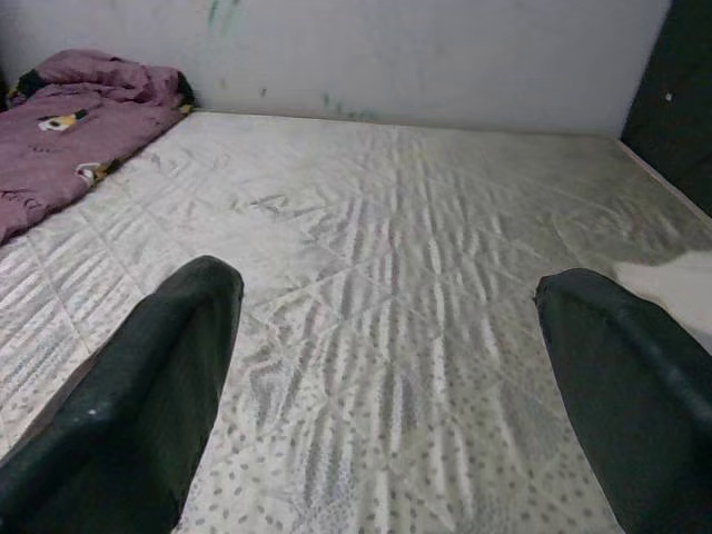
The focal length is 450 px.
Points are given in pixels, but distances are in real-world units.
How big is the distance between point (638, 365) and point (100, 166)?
1.091 m

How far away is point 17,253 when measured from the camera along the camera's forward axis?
0.728m

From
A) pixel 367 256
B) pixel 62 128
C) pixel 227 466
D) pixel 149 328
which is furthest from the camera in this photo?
pixel 62 128

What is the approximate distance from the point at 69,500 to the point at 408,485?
43.9cm

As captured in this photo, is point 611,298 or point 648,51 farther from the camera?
point 648,51

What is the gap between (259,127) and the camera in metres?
1.234

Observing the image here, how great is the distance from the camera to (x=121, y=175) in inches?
38.26

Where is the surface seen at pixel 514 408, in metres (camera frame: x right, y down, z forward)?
(0.180, 0.168, 0.519)

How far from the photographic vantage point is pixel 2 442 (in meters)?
0.460

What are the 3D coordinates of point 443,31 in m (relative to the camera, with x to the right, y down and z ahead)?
(0.222, -0.606, 1.177)

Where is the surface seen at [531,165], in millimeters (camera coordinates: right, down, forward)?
(420, -238, 1094)

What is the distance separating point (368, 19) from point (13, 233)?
0.948 meters

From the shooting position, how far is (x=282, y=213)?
86.0cm

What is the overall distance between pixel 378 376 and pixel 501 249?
37.0 centimetres

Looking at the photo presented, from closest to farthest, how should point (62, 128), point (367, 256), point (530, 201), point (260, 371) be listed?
point (260, 371), point (367, 256), point (530, 201), point (62, 128)

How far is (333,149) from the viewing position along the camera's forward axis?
112.1cm

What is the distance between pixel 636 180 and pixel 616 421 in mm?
1159

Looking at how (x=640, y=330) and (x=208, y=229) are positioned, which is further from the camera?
(x=208, y=229)

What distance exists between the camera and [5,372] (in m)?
0.534

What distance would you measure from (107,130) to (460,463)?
3.586 feet

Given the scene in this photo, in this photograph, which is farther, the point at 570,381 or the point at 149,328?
the point at 570,381

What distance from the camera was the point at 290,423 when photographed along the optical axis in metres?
0.490

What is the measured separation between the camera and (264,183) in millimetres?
957
